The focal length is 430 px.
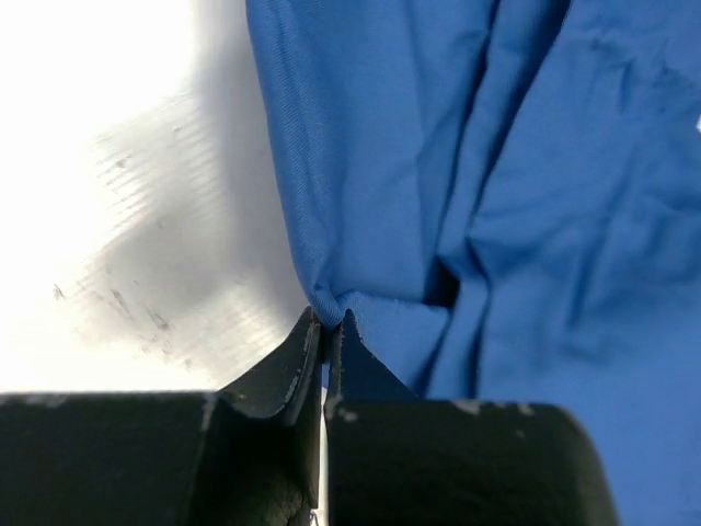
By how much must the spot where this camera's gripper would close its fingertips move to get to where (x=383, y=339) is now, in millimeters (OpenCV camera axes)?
(22, 19, 69)

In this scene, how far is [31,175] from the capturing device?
0.577 ft

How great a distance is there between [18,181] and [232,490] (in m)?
0.19

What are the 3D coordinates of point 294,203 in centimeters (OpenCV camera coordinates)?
(-2.1, -2.4, 15.9)

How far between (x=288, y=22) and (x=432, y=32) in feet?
0.26

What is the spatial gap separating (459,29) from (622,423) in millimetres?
252

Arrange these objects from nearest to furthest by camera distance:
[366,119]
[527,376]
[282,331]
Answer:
[366,119]
[282,331]
[527,376]

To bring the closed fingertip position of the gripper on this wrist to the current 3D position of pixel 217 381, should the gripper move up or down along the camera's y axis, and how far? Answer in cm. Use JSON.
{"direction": "down", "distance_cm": 3.9}

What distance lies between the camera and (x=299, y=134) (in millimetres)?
162

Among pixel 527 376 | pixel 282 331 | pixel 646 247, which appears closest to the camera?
pixel 282 331

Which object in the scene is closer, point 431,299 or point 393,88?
point 393,88

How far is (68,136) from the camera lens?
178 millimetres

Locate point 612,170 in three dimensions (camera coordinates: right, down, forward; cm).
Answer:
(16.0, -6.0, 26.2)

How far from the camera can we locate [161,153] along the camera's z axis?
19.2cm

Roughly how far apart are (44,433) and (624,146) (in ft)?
1.02

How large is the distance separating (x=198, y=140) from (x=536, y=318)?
8.07 inches

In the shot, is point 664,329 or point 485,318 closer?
point 485,318

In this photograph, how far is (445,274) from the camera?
238 mm

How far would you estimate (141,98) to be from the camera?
18.6 centimetres

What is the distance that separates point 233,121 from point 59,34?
74mm

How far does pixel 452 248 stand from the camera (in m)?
0.24

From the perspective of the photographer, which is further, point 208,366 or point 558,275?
point 558,275

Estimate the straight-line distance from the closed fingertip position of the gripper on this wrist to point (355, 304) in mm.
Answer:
56

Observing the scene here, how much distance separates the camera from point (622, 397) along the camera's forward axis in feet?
0.87

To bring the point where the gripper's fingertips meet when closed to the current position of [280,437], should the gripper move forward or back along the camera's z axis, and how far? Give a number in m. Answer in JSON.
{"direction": "back", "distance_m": 0.102}

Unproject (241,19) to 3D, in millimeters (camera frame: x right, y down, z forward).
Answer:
(-50, -113, 194)

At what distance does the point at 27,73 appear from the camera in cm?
17.1
